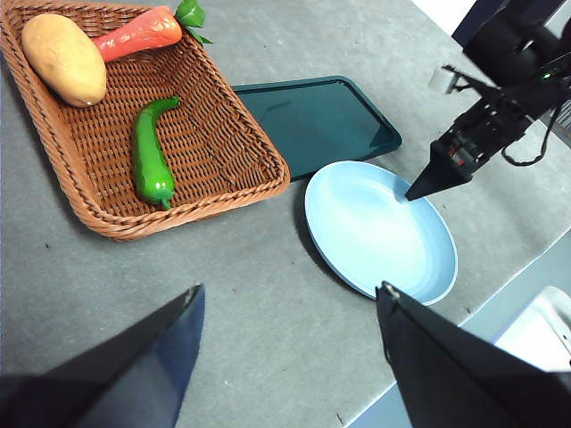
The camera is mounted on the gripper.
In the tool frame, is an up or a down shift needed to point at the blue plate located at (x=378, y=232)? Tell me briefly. It's down.
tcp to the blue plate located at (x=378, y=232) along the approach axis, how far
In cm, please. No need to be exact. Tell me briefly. The blue plate is 33 centimeters ahead.
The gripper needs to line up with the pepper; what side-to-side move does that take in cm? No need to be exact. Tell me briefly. Approximately 13 centimeters left.
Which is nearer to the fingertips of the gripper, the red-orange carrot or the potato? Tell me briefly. It's the potato that's closer.
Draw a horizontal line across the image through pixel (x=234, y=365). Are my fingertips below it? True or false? False.
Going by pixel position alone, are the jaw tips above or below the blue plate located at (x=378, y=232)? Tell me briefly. In the 2D image, the jaw tips are below the blue plate located at (x=378, y=232).
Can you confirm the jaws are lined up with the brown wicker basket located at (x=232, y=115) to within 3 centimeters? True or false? false
